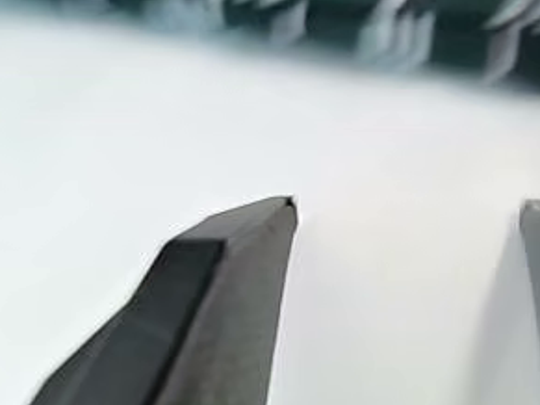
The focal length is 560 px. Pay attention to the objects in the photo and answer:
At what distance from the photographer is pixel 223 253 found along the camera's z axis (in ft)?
0.249

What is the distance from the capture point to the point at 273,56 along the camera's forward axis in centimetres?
13.1

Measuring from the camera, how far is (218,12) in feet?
0.435

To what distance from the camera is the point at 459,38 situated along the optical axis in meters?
0.115

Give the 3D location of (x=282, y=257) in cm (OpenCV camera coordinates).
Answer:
(0.2, 0.8, 8.9)

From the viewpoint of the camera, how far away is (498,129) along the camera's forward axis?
11.6 centimetres

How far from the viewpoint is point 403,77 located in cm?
12.4

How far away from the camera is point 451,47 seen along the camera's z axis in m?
0.116

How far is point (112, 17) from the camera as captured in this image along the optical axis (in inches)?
5.60

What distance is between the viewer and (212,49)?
135 mm
